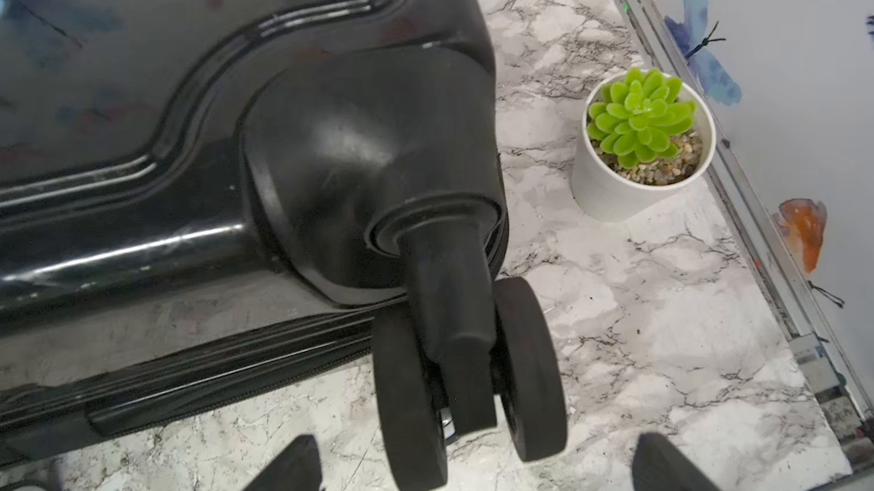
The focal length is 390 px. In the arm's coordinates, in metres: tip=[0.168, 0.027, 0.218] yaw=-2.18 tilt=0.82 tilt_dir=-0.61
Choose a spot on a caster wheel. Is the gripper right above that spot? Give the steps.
Caster wheel: at (524, 357)
Going straight down, the gripper lands at: (468, 416)
Offset right in the picture: about 0.016 m
Offset up in the picture: about 0.023 m
Picture right, in the arm's axes = (cos(yaw), sin(yaw)) = (cos(-2.18), sin(-2.18)) = (-0.572, -0.820)
Picture up, in the arm's axes = (-sin(yaw), cos(yaw)) = (0.820, -0.572)
Move = offset right * picture right + offset up * picture up = 0.016 * (-0.572, -0.820) + 0.023 * (0.820, -0.572) = (0.010, -0.026) m
Goal = tip + move = (0.168, 0.027) + (0.010, -0.026) = (0.178, 0.001) m
Distance to move = sqrt(0.010^2 + (-0.026)^2) = 0.028 m
Lined up (within 0.02 m)? 0.028 >= 0.02, so no
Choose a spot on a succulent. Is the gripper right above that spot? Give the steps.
Succulent: at (637, 115)
Going straight down, the gripper lands at: (468, 416)
Offset right in the picture: about 0.105 m
Offset up in the picture: about 0.169 m
Picture right, in the arm's axes = (cos(yaw), sin(yaw)) = (cos(-2.18), sin(-2.18)) = (-0.572, -0.820)
Picture up, in the arm's axes = (-sin(yaw), cos(yaw)) = (0.820, -0.572)
Move = offset right * picture right + offset up * picture up = 0.105 * (-0.572, -0.820) + 0.169 * (0.820, -0.572) = (0.079, -0.183) m
Goal = tip + move = (0.168, 0.027) + (0.079, -0.183) = (0.247, -0.156) m
Distance to move = sqrt(0.079^2 + (-0.183)^2) = 0.199 m
Lined up (within 0.02 m)? 0.199 >= 0.02, so no
